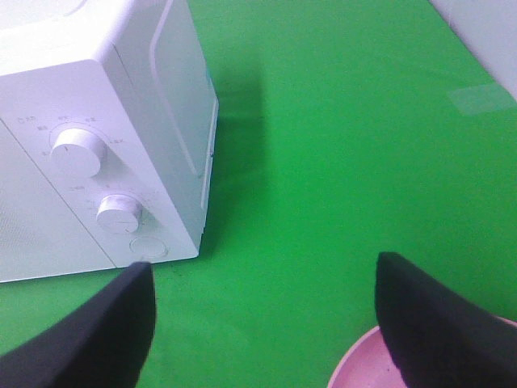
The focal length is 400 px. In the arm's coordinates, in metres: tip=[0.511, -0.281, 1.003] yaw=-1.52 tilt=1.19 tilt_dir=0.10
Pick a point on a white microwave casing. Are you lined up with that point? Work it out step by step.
White microwave casing: pixel (108, 100)
Going straight down, the gripper lands: below the picture
Error right in the picture ≈ -0.109 m
Error up in the picture ≈ 0.182 m
Picture right, in the arm's axes = (cos(yaw), sin(yaw)) = (cos(-1.52), sin(-1.52)) = (0.051, -0.999)
Picture up, in the arm's axes = (-sin(yaw), cos(yaw)) = (0.999, 0.051)
Move = error right * picture right + error up * picture up = -0.109 * (0.051, -0.999) + 0.182 * (0.999, 0.051) = (0.176, 0.118) m
Goal = tip + move = (0.511, -0.281) + (0.176, 0.118) = (0.687, -0.163) m
Distance to move = sqrt(0.176^2 + 0.118^2) = 0.212 m
Lined up (within 0.02 m)? 0.212 >= 0.02, so no
